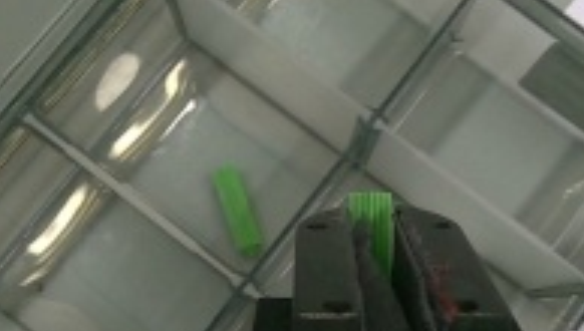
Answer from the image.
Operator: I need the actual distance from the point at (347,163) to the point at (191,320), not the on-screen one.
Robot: ~6.2 centimetres.
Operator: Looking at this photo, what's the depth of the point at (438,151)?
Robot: ~19.2 centimetres.
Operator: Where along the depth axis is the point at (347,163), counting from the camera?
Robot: ~17.6 centimetres.
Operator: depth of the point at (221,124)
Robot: ~19.3 centimetres.
